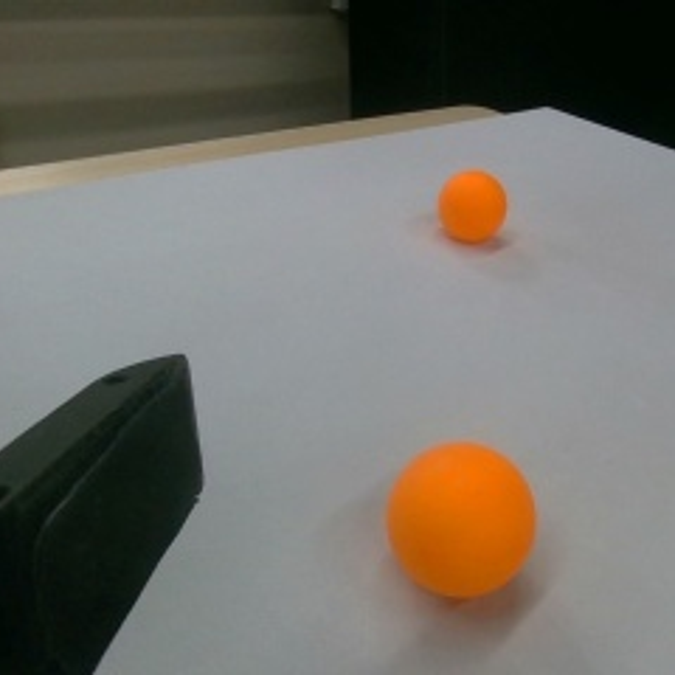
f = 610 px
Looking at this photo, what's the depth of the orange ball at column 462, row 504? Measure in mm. About 150 mm.
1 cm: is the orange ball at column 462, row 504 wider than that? Yes.
